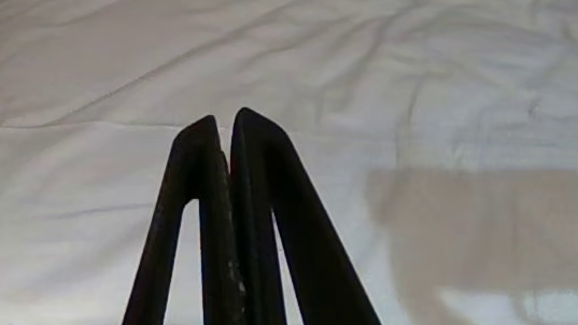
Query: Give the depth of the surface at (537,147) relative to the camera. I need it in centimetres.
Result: 52.4
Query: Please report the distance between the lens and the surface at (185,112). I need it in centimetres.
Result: 51.5
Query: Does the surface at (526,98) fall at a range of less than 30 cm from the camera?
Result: No.
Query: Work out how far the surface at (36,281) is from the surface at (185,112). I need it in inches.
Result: 6.6
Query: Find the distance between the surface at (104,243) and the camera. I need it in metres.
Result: 0.435
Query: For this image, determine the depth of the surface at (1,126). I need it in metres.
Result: 0.491
